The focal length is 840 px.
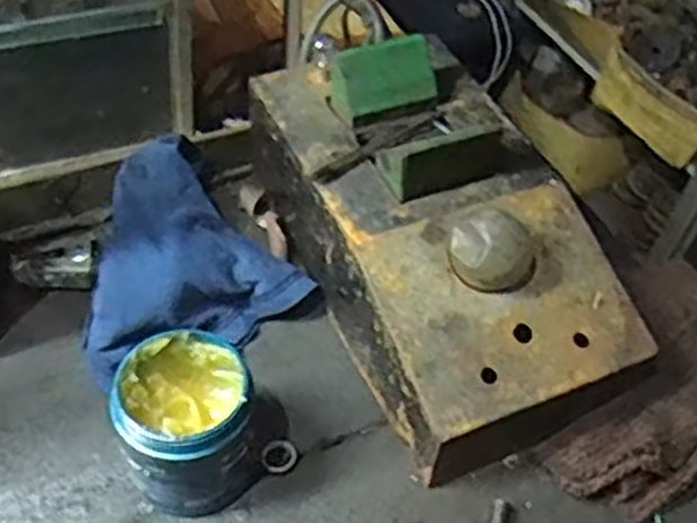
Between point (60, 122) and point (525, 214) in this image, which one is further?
point (60, 122)

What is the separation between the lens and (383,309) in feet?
1.929

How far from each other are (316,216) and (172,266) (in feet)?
0.387

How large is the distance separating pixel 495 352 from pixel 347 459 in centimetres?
13.6

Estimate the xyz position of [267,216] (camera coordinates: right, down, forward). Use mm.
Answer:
(-73, -40, 757)

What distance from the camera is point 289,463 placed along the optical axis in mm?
613

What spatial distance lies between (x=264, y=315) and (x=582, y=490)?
0.893ft

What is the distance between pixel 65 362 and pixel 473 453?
1.076ft

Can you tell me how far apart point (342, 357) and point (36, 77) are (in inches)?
13.63

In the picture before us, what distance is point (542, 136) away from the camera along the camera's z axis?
1.779 m

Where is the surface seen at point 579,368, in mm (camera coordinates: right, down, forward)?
(161, 75, 595)

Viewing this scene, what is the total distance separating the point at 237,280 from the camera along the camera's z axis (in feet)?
2.177

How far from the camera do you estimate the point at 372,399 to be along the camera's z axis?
2.151ft

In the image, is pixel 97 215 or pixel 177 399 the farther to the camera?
pixel 97 215

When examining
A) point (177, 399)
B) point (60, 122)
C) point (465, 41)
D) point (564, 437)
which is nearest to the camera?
point (177, 399)

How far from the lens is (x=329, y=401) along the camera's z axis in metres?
0.652

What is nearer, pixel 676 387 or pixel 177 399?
pixel 177 399

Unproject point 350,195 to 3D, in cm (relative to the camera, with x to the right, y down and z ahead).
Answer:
(0.1, -5.0, 63.1)

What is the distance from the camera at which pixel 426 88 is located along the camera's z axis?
2.255 ft

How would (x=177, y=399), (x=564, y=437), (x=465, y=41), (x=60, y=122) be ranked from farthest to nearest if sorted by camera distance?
(x=465, y=41) → (x=60, y=122) → (x=564, y=437) → (x=177, y=399)

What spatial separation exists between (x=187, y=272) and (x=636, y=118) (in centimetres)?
115.9

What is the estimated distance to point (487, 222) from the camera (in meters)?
0.585

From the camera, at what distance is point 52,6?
65.7 centimetres
